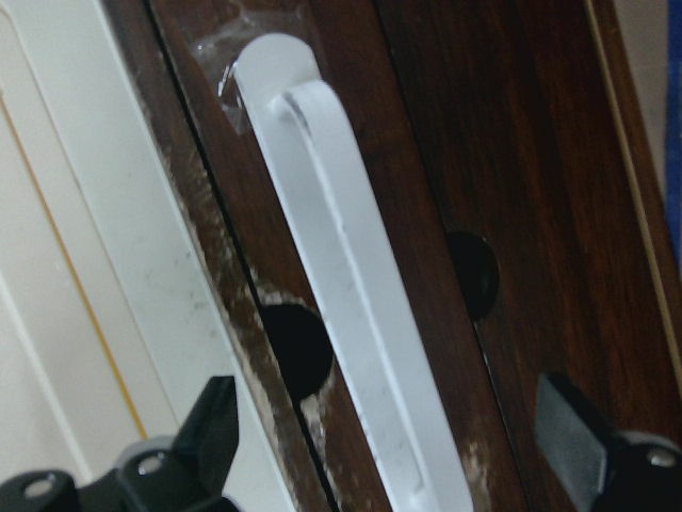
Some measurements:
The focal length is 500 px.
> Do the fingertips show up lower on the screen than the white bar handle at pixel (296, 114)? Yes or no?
Yes.
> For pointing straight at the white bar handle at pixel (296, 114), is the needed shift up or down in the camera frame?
Up.
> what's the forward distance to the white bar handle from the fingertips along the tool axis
0.8 cm.
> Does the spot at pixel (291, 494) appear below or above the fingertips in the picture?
Below.
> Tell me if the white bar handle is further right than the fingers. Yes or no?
No.
